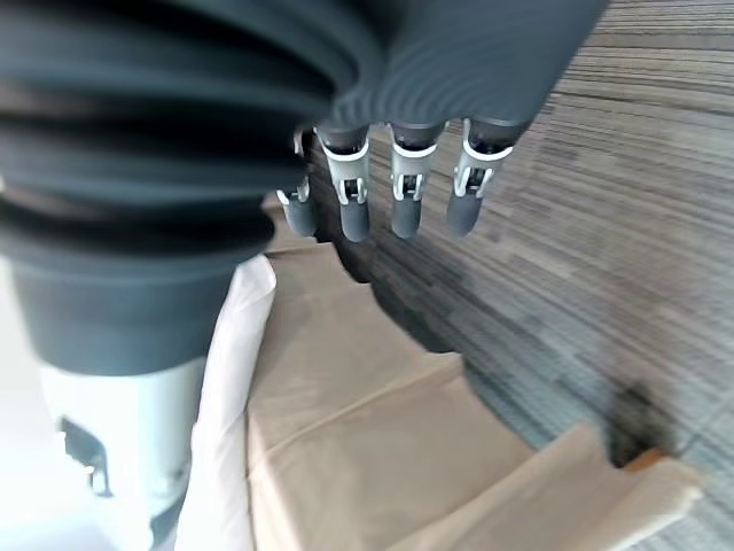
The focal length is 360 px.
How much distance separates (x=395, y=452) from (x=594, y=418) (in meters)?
0.517

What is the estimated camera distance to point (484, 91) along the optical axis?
0.081m

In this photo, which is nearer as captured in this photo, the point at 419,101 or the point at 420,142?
the point at 419,101

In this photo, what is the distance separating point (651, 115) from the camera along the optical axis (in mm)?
598

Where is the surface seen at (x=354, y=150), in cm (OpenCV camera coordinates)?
(0.2, -5.5, 14.0)

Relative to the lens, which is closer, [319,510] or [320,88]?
[320,88]

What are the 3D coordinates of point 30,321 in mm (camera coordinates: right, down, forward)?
(-64, 6, 73)

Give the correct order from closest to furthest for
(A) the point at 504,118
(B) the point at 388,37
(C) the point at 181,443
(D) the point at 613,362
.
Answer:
(B) the point at 388,37
(A) the point at 504,118
(C) the point at 181,443
(D) the point at 613,362

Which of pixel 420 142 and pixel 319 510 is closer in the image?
pixel 420 142

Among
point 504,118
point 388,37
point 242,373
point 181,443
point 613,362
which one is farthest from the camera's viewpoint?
point 613,362

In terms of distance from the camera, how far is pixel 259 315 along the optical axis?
0.588m

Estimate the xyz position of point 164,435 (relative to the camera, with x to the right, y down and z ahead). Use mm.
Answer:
(-55, 42, 108)

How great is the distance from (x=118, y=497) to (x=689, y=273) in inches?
31.18

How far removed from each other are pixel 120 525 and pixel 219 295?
5.32 inches

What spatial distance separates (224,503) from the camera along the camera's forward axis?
0.568 metres

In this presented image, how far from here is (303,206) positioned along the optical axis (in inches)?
6.23

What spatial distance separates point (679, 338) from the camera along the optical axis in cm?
61.1

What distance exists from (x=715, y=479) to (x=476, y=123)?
0.824 m

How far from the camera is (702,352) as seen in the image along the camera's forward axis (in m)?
0.587

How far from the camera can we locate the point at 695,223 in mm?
573

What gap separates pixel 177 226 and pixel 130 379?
0.056 meters

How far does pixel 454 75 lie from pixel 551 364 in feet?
2.835

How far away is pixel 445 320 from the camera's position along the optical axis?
1036mm
